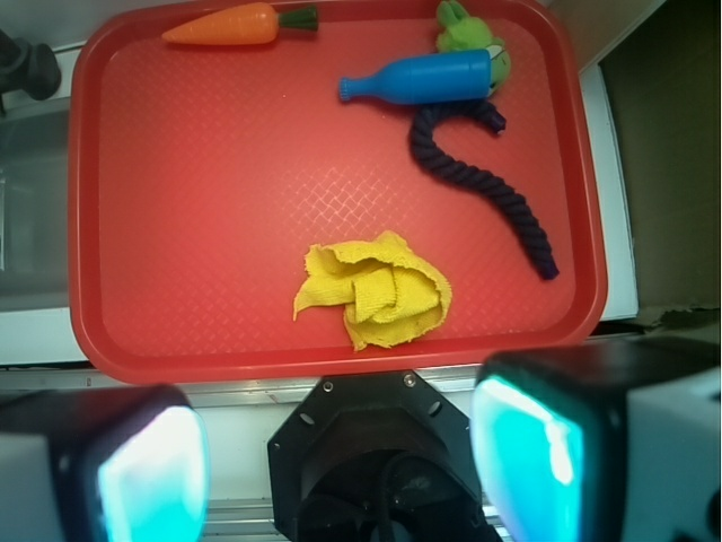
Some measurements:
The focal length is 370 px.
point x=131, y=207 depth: 28.6cm
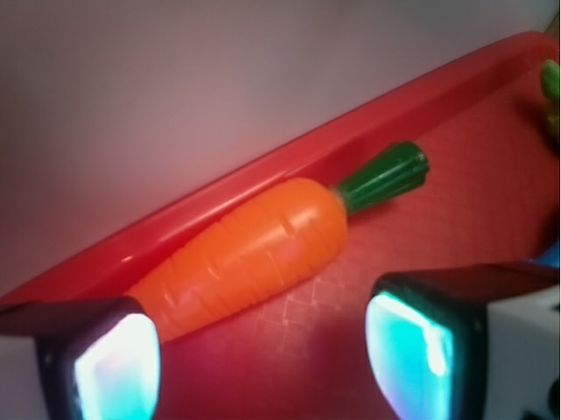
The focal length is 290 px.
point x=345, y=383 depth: 8.1cm
